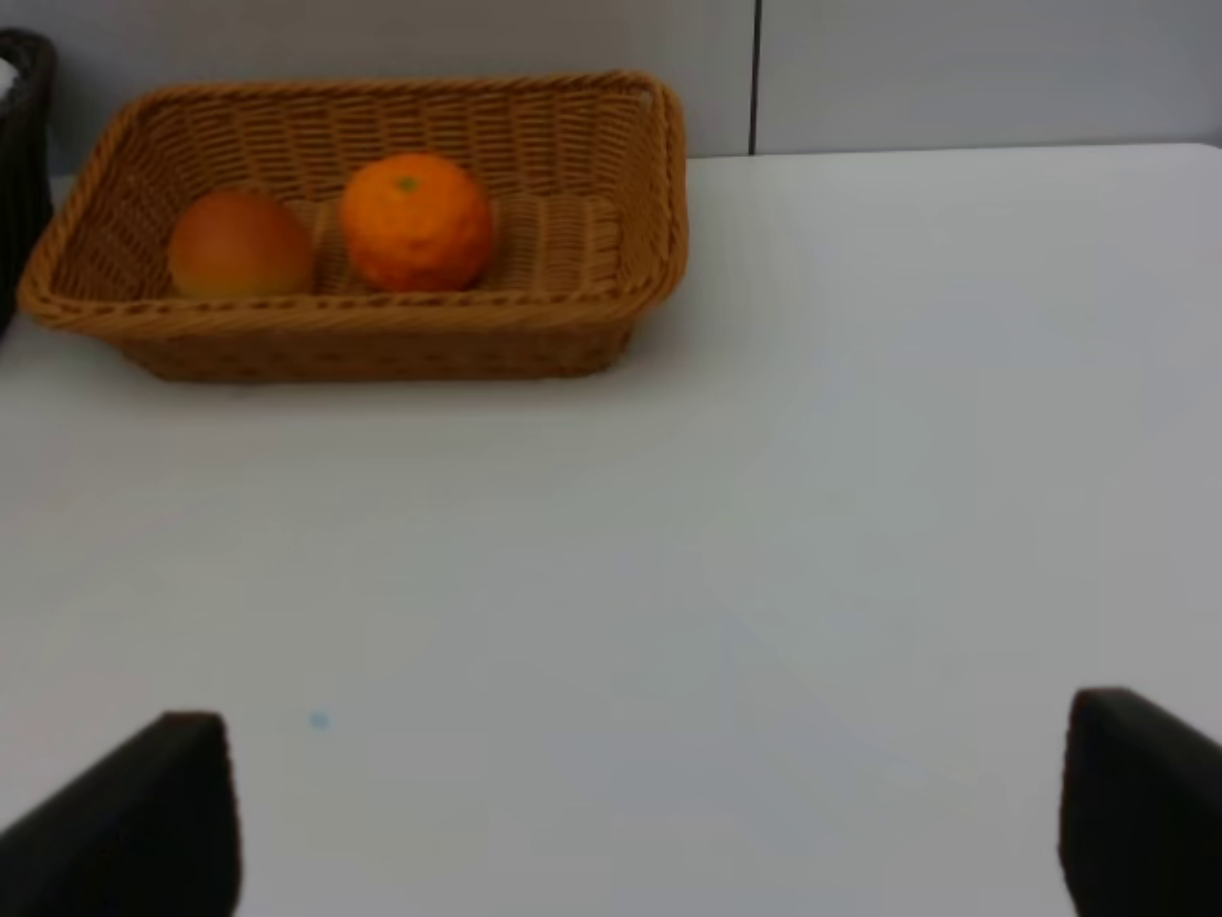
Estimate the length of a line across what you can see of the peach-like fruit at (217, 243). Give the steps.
Actual size: about 6.5 cm
Edges: (168, 247), (309, 238)
Size in the image = sqrt((309 - 168)^2 + (247 - 238)^2) = 141 px
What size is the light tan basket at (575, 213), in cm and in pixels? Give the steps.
Actual size: about 30.4 cm
Edges: (41, 241), (686, 221)
Size in the image = sqrt((686 - 41)^2 + (241 - 221)^2) = 645 px
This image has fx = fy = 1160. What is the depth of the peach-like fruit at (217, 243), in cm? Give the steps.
Depth = focal length * actual size / size in the image = 1160 * 6.5 / 141 = 53.5 cm
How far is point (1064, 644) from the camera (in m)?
0.445
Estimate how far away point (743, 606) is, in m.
0.463
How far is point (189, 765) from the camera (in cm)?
10.8
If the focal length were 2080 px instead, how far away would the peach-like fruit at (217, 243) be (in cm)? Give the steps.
Depth = focal length * actual size / size in the image = 2080 * 6.5 / 141 = 95.9 cm
